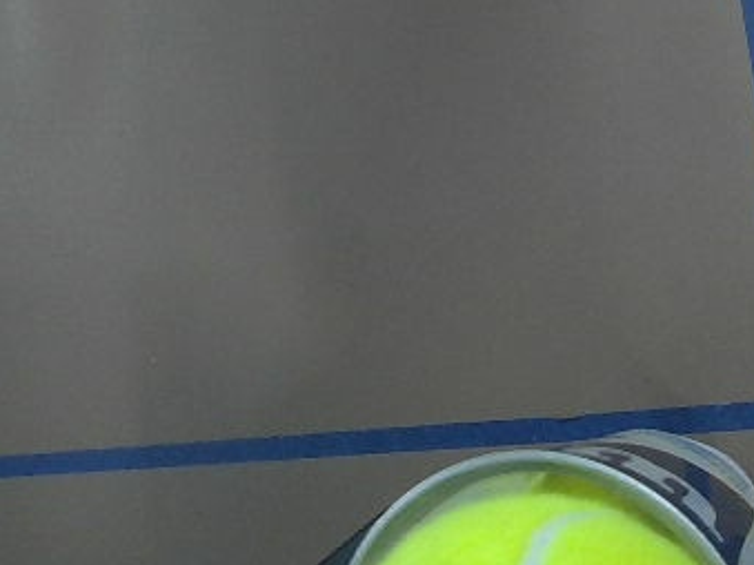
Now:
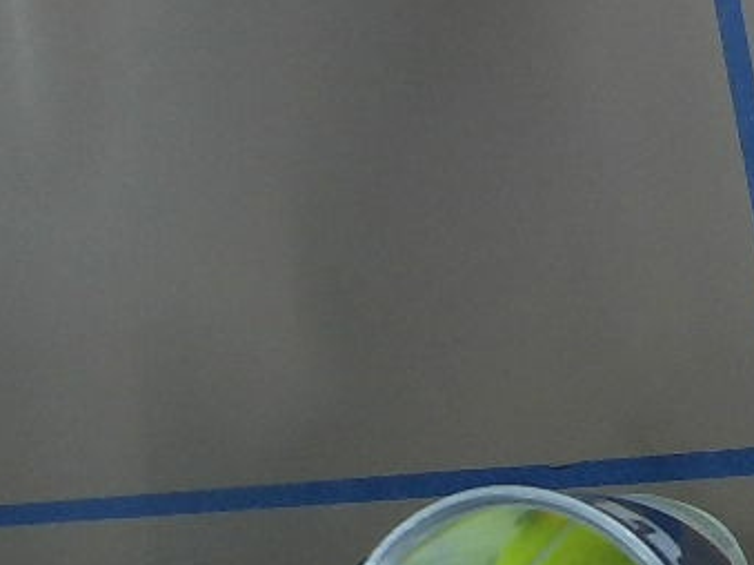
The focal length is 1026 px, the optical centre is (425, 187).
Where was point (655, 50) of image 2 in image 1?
out of view
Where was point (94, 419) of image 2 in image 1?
[89, 369]
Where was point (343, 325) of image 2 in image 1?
[345, 275]
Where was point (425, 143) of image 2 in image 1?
[432, 90]
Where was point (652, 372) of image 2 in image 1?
[662, 324]
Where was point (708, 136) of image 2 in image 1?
[723, 83]
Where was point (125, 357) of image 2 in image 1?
[121, 306]
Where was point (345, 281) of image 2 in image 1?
[348, 230]
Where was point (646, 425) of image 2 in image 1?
[655, 378]
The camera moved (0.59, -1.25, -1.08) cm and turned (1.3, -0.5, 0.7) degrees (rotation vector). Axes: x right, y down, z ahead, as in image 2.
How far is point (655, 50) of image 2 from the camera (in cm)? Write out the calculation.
In image 1: out of view, so can't triangulate
Depth by eye ≈ 42.5 cm
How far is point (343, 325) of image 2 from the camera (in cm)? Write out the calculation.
In image 1: (345, 275)
Lens distortion: small
With the camera's turn undone = (345, 275) rotated by (-1.3, 0.5, -0.7) degrees = (355, 299)
Disparity in y = 299 - 325 = -26 px
Pixels from centre = 299 - 187 = 112 px
Depth = (focal length × move down - pixels from centre × move ahead) / disparity = (1026 × (-1.25) - 112 × (-1.08)) / (-26) = (-1282.5 - (-120.96)) / (-26) = -1161.54 / (-26) = 44.7 cm
